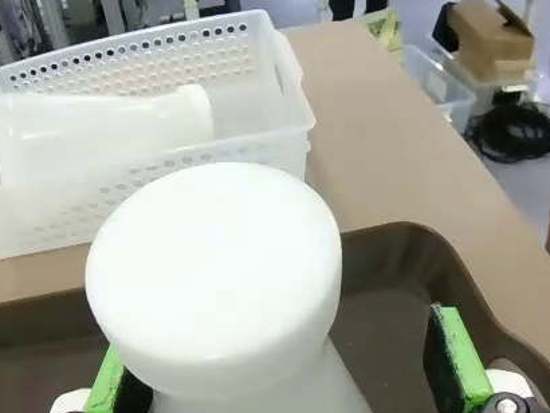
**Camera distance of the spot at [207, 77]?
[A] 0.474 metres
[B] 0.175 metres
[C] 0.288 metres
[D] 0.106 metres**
A

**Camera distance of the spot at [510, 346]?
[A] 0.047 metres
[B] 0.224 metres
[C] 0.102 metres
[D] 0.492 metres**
B

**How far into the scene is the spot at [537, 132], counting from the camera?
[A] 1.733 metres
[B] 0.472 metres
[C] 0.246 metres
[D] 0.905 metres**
A

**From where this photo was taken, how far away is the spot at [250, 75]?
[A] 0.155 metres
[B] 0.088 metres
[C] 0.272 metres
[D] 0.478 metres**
D

